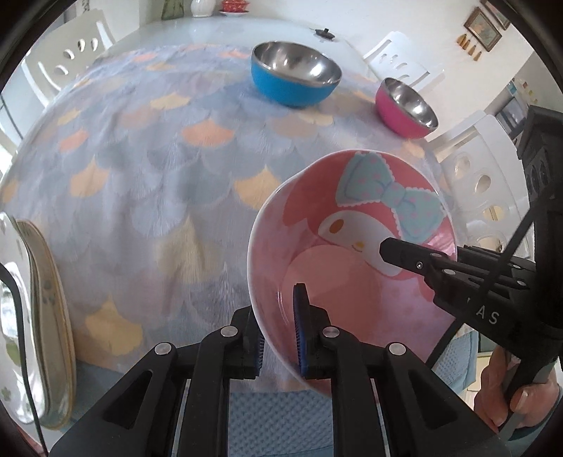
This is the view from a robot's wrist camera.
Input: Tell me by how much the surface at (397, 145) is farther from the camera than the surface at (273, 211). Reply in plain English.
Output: Seen from the camera, the surface at (397, 145) lies further off than the surface at (273, 211) by about 7.1 inches.
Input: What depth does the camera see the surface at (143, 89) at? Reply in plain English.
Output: The distance between the lens and the surface at (143, 89) is 8.4 inches.
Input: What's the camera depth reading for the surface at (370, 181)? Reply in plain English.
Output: The picture puts the surface at (370, 181) at a depth of 5.4 inches.
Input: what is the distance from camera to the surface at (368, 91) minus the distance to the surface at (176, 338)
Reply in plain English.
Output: Taking the surface at (176, 338) as the reference, the surface at (368, 91) is farther away by 8.9 inches.
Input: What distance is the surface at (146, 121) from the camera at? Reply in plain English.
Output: The surface at (146, 121) has a depth from the camera of 7.6 inches.
